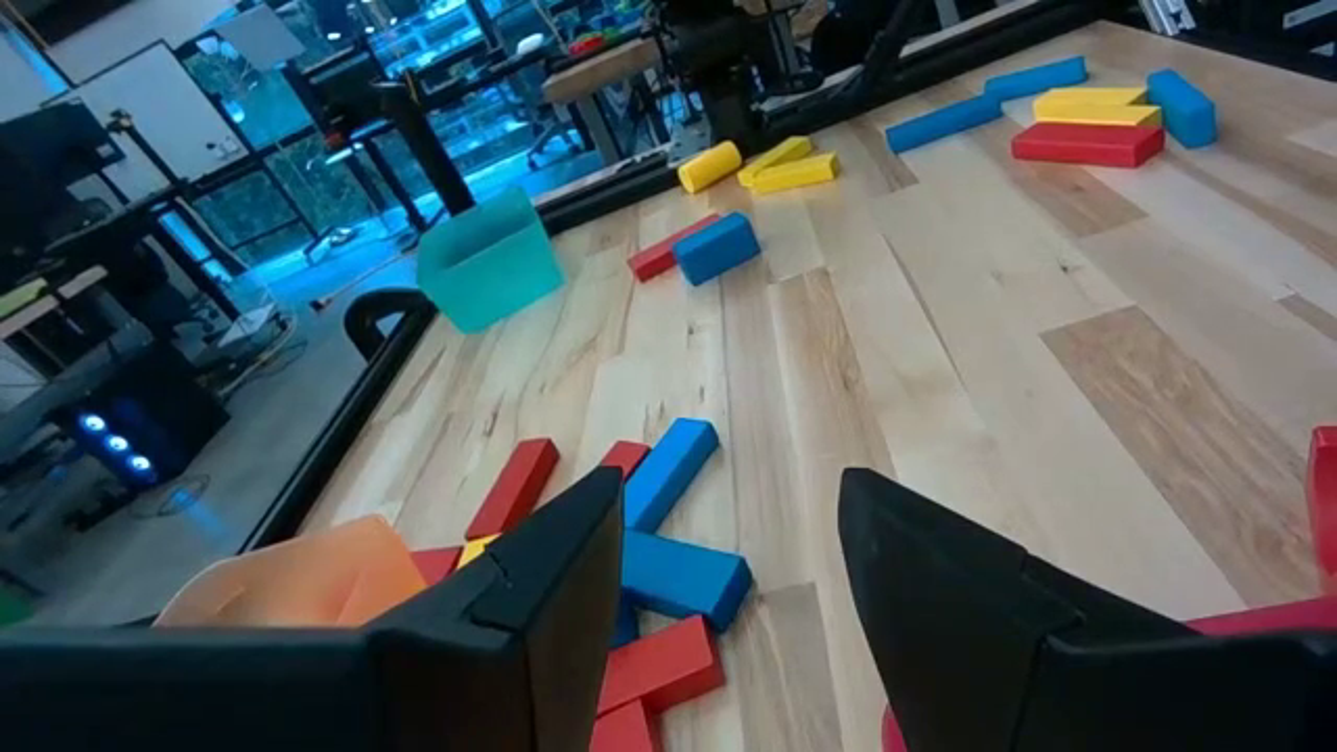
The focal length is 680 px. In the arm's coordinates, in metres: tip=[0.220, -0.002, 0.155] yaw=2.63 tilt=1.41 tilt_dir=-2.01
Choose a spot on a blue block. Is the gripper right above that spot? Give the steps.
Blue block: at (684, 581)
Spot straight below the gripper: below the picture
Offset right in the picture ≈ -0.062 m
Offset up in the picture ≈ 0.120 m
Picture right, in the arm's axes = (cos(yaw), sin(yaw)) = (cos(2.63), sin(2.63)) = (-0.872, 0.490)
Picture up, in the arm's axes = (-sin(yaw), cos(yaw)) = (-0.490, -0.872)
Move = offset right × picture right + offset up × picture up = -0.062 × (-0.872, 0.490) + 0.120 × (-0.490, -0.872) = (-0.005, -0.135) m
New position = tip + move = (0.220, -0.002) + (-0.005, -0.135) = (0.215, -0.137) m
Length of the move = √((-0.005)² + (-0.135)²) = 0.135 m
Lined up (within 0.02 m)? 0.135 ≥ 0.02, so no
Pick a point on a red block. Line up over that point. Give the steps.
Red block: at (512, 498)
Spot straight below the gripper: below the picture
Offset right in the picture ≈ -0.163 m
Offset up in the picture ≈ 0.215 m
Picture right, in the arm's axes = (cos(yaw), sin(yaw)) = (cos(2.63), sin(2.63)) = (-0.872, 0.490)
Picture up, in the arm's axes = (-sin(yaw), cos(yaw)) = (-0.490, -0.872)
Move = offset right × picture right + offset up × picture up = -0.163 × (-0.872, 0.490) + 0.215 × (-0.490, -0.872) = (0.037, -0.267) m
New position = tip + move = (0.220, -0.002) + (0.037, -0.267) = (0.257, -0.269) m
Length of the move = √(0.037² + (-0.267)²) = 0.270 m
Already lined up (within 0.02 m)? 0.270 ≥ 0.02, so no
